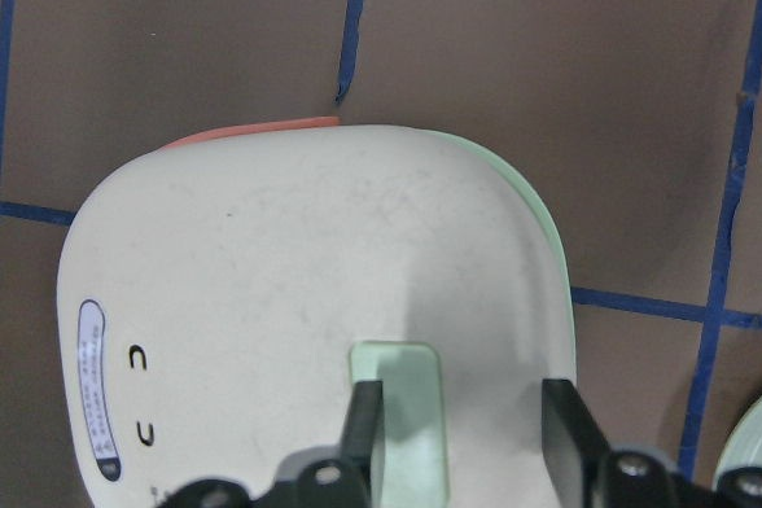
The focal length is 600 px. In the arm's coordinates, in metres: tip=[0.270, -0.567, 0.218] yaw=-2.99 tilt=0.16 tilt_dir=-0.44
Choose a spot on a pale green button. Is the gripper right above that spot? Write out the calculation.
Pale green button: at (397, 385)
Going straight down, the gripper lands at: (463, 415)
Offset right in the image ≈ -0.017 m
Offset up in the image ≈ 0.008 m
Image right, in the arm's axes = (cos(yaw), sin(yaw)) = (cos(-2.99), sin(-2.99)) = (-0.989, -0.151)
Image up, in the arm's axes = (-sin(yaw), cos(yaw)) = (0.151, -0.989)
Move = offset right * image right + offset up * image up = -0.017 * (-0.989, -0.151) + 0.008 * (0.151, -0.989) = (0.018, -0.005) m
Target = tip + move = (0.270, -0.567) + (0.018, -0.005) = (0.288, -0.572) m
Length of the move = sqrt(0.018^2 + (-0.005)^2) = 0.019 m
Lined up (within 0.02 m)? 0.019 < 0.02, so yes
